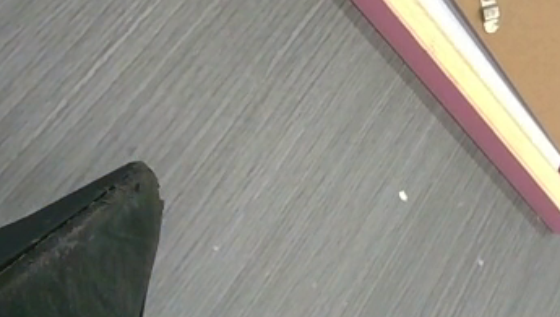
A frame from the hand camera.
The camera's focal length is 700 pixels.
Question: Next: point column 99, row 93 or point column 461, row 312, which is closer to the camera?
Answer: point column 99, row 93

Question: Which has the lower depth value, point column 452, row 109 or point column 17, row 189?
Answer: point column 17, row 189

Question: What's the z-distance of point column 156, row 80 from the camera (centimeters)?
Answer: approximately 27.9 centimetres

Question: Which is closest to the camera between point column 491, row 215 and point column 304, row 285?
Answer: point column 304, row 285

